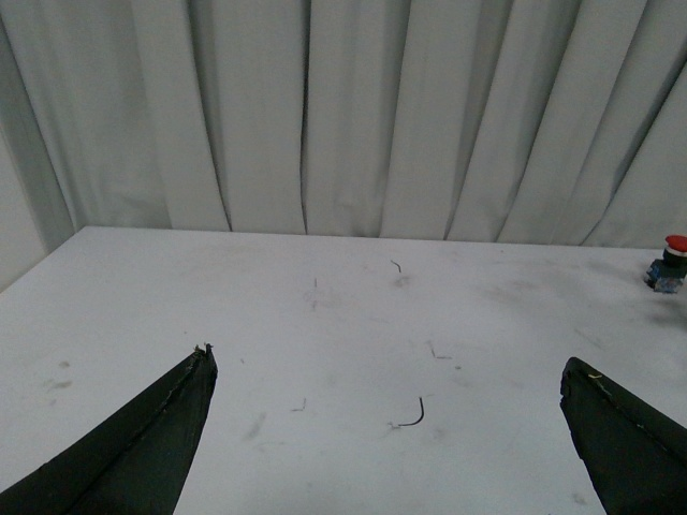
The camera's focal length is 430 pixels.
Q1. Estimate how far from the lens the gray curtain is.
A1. 582 mm

